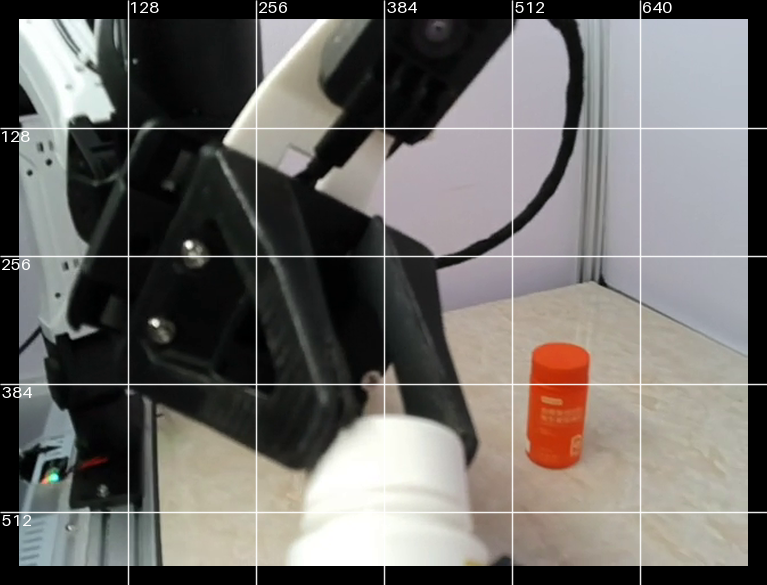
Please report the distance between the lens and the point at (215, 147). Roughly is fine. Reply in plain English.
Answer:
The point at (215, 147) sits about 0.13 meters away.
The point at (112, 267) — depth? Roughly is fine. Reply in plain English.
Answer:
Maybe 0.15 meters.
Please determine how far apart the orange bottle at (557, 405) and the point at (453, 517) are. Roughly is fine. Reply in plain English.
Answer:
Roughly 0.43 meters in a straight line.
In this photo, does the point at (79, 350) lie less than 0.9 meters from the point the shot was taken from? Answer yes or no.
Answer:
Yes
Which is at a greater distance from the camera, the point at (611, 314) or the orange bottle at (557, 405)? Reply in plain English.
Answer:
The more distant is the point at (611, 314).
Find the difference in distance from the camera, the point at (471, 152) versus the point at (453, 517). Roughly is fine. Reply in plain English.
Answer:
The gap is 0.78 meters.
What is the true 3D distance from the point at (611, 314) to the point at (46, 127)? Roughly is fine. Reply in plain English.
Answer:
Roughly 0.75 meters.
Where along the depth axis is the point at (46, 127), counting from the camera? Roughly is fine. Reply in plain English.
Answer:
Roughly 0.43 meters from the viewpoint.
